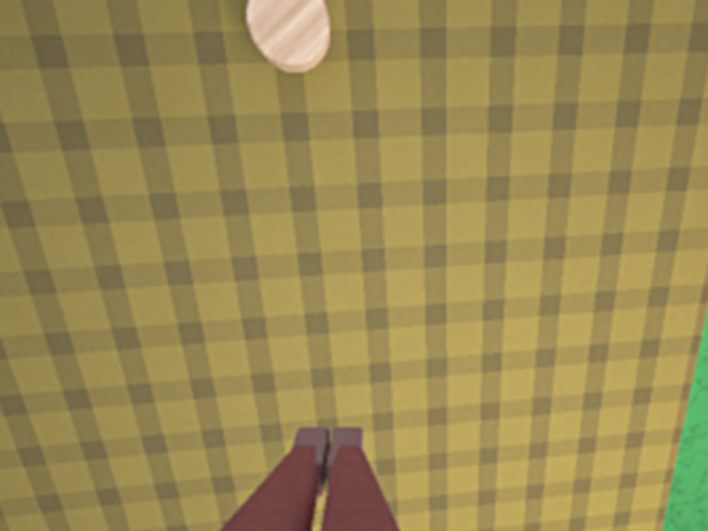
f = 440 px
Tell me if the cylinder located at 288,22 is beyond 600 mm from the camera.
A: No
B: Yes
A: No
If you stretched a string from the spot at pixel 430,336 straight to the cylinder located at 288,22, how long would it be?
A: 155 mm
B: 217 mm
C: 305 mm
B: 217 mm
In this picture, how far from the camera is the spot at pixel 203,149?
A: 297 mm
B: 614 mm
A: 297 mm
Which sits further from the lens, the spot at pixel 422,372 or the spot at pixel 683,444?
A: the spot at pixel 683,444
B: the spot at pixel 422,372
A: the spot at pixel 683,444
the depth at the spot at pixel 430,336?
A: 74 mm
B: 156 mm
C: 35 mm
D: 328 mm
D: 328 mm
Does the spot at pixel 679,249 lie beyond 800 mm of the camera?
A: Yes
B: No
B: No
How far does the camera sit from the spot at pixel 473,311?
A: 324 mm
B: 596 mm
A: 324 mm
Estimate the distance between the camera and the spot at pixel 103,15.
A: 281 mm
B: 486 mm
A: 281 mm
